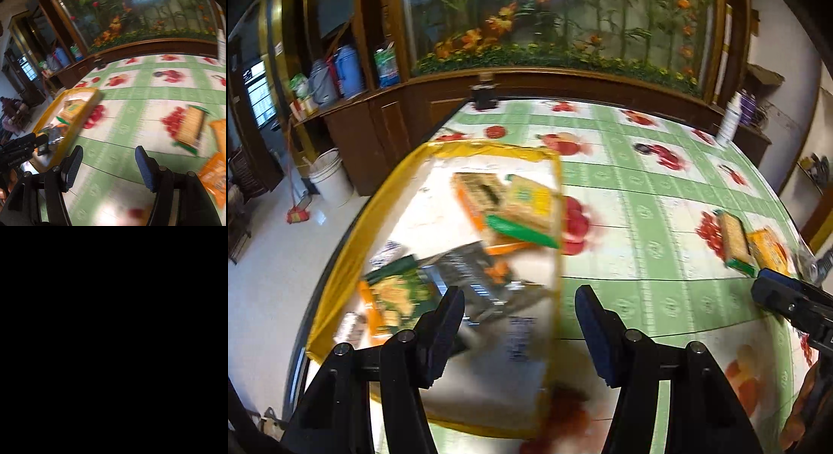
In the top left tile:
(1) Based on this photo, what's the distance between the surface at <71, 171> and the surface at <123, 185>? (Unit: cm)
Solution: 11.2cm
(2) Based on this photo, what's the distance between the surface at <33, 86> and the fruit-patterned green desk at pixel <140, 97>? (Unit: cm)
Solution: 386.2cm
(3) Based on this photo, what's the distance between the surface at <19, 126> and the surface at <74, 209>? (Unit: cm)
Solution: 343.7cm
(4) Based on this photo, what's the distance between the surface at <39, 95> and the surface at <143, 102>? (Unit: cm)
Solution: 390.4cm
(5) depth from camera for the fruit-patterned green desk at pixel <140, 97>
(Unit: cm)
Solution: 27.6cm
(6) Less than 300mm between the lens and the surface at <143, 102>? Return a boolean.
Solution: true
